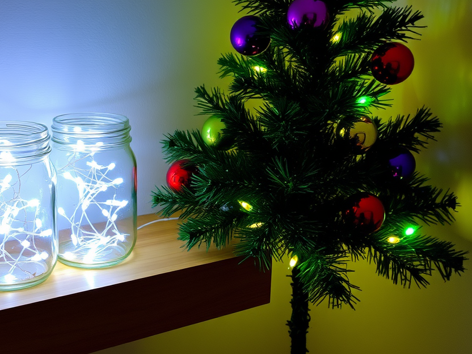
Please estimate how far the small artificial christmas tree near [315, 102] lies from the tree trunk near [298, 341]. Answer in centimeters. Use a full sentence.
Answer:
Taking depth into account, the small artificial christmas tree near [315, 102] and the tree trunk near [298, 341] are 30.4 centimeters apart.
